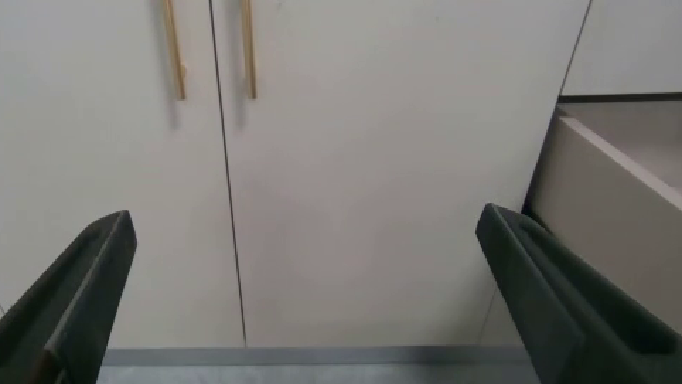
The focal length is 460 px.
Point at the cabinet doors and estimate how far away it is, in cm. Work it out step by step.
Position in the image: (374, 152)
Edges: (229, 165), (532, 165)
Apparent span = 532 − 229 = 303 px
Real span ≈ 41.3 cm
Depth = focal length × real span / apparent span = 460 × 41.3 / 303 = 62.7 cm
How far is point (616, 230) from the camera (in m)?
0.507
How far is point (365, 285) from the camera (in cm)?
76.0
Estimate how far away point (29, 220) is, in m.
0.671
